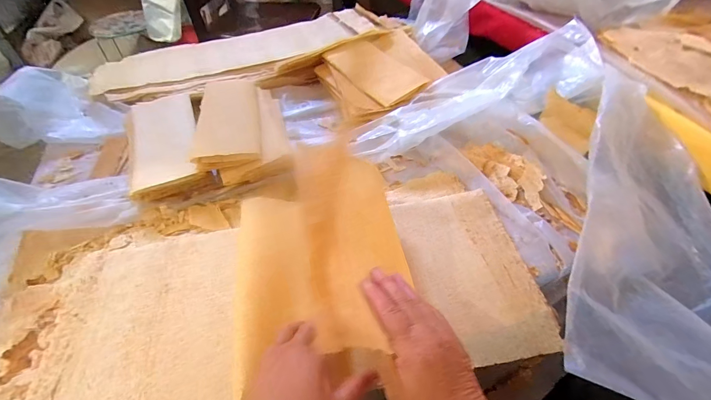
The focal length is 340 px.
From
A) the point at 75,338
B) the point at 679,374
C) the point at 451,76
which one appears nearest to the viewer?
the point at 679,374

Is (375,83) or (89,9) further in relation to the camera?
(89,9)

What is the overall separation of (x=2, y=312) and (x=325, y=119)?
61.1 centimetres

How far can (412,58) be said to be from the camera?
2.528ft

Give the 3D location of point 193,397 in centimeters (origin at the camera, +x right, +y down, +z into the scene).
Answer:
(-18.4, 22.4, 38.8)

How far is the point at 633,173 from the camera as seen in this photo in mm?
517

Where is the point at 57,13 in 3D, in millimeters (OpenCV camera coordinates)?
(-1599, -1001, 1833)

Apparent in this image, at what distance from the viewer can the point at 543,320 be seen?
443 mm

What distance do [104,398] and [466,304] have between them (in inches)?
17.37

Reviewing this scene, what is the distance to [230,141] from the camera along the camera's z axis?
598 mm

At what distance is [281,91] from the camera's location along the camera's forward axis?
0.795 m

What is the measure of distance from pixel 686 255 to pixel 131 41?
7.644ft

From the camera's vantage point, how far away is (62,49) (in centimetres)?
188.2

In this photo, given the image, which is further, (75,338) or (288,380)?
(75,338)

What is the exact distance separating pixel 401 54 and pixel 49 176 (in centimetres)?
76.4

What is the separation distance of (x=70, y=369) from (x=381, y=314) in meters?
0.384

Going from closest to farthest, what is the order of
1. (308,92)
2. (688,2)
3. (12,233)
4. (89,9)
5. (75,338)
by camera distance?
(75,338)
(12,233)
(308,92)
(688,2)
(89,9)

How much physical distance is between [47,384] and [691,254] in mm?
825

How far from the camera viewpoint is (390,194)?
0.588m

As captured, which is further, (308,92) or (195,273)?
(308,92)

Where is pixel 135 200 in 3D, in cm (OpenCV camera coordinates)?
(-37.2, 0.0, 57.6)

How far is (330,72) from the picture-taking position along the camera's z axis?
0.805m

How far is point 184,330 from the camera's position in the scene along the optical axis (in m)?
0.441
